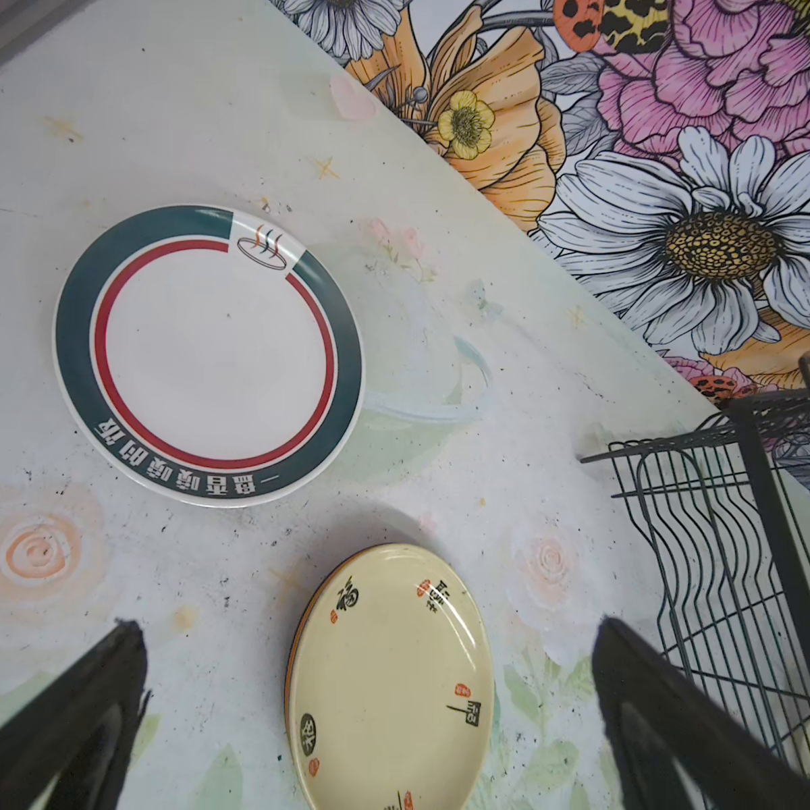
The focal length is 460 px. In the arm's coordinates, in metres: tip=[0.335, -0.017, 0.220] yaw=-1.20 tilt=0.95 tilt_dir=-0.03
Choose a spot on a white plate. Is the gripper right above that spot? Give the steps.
White plate: pixel (207, 355)
Where the gripper would land: (196, 611)
Gap right in the image ≈ -0.017 m (measured in the arm's xy plane; from this camera angle, the point appears right of the landing spot)
Gap up in the image ≈ 0.136 m
Image right, in the arm's axes = (cos(yaw), sin(yaw)) = (cos(-1.20), sin(-1.20)) = (0.362, -0.932)
Image up, in the arm's axes = (-sin(yaw), cos(yaw)) = (0.932, 0.362)
Move = gap right * image right + gap up * image up = -0.017 * (0.362, -0.932) + 0.136 * (0.932, 0.362) = (0.121, 0.065) m
Target = tip + move = (0.335, -0.017) + (0.121, 0.065) = (0.456, 0.048) m
Length of the move = sqrt(0.121^2 + 0.065^2) = 0.137 m
Lined up (within 0.02 m)? 0.137 >= 0.02, so no
